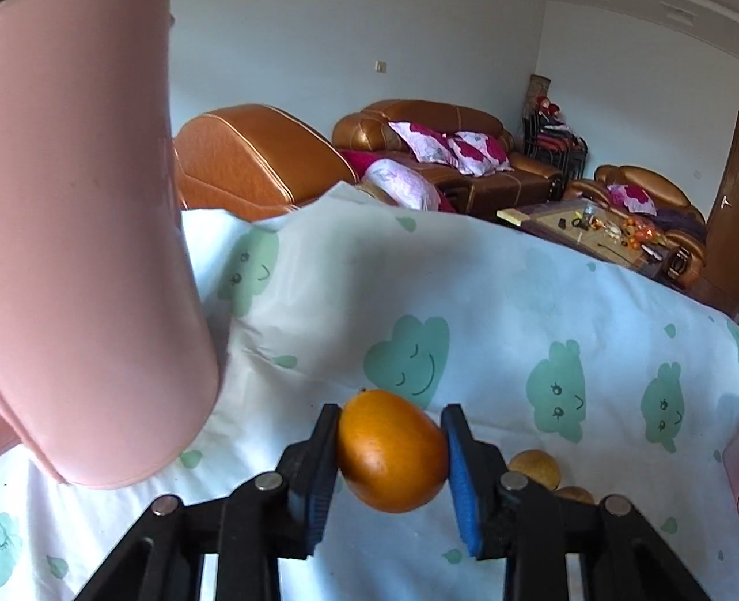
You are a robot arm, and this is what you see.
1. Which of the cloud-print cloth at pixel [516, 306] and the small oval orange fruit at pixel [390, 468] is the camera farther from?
The cloud-print cloth.
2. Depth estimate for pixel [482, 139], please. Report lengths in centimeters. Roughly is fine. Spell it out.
Two hundred sixty-seven centimetres.
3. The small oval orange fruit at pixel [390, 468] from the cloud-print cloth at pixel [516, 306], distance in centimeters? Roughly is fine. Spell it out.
Fifteen centimetres.
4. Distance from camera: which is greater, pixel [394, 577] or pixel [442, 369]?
Pixel [442, 369].
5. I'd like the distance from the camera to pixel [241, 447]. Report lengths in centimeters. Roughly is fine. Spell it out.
Fifteen centimetres.
